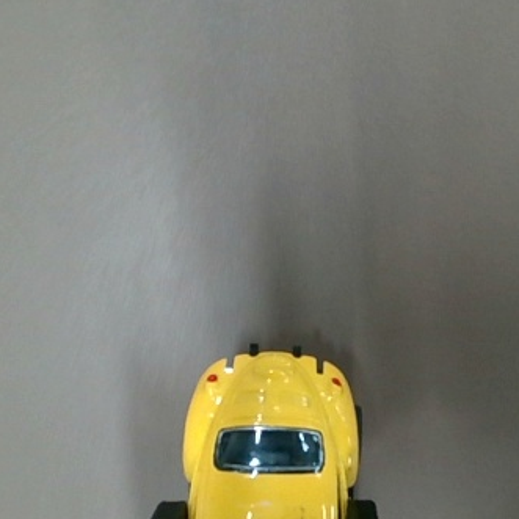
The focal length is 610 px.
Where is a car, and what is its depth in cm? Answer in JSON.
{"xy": [272, 439], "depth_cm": 14.4}
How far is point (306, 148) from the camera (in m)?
0.202
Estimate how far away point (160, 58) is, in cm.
19.9
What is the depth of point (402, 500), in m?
0.210
